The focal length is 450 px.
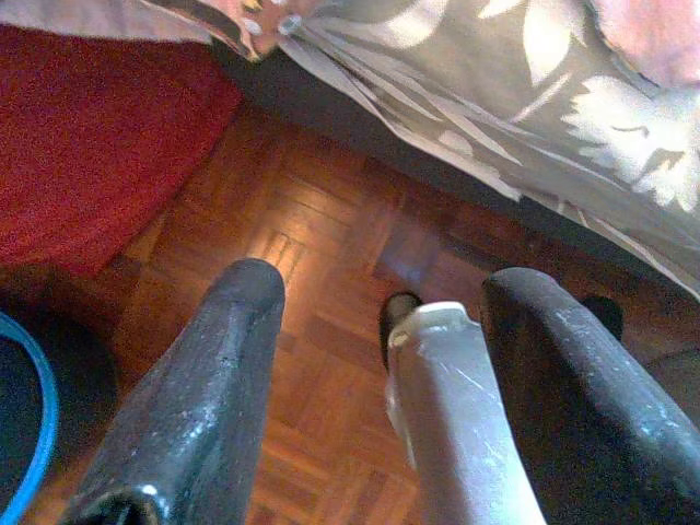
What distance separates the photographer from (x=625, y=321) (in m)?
0.623

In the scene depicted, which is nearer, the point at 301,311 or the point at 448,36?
the point at 448,36

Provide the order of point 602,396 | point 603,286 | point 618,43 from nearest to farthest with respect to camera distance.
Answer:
point 602,396, point 618,43, point 603,286

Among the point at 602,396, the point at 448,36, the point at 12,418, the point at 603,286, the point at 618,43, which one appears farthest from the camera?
the point at 603,286

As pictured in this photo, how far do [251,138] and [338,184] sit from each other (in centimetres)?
13.8

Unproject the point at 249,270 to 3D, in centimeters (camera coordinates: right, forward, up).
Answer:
(-2.2, 9.3, -0.2)

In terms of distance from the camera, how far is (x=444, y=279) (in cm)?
62.7

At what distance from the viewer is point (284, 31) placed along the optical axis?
21.8cm

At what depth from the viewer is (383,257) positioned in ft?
2.059

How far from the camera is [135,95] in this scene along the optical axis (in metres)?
0.436

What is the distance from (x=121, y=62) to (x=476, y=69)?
327 millimetres

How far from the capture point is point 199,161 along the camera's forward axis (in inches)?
24.07

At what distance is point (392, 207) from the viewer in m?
0.624

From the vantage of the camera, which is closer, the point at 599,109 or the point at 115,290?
the point at 599,109

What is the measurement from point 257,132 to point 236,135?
29 mm

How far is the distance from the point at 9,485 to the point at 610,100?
1.862 feet

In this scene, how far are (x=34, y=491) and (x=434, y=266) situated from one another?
51.2cm

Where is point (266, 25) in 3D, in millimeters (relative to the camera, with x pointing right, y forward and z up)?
(-44, 212, 112)

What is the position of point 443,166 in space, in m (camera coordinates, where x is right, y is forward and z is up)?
(0.088, 0.455, 0.095)

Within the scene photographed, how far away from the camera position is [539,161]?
323mm

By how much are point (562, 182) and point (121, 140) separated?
426 mm

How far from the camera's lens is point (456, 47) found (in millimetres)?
245
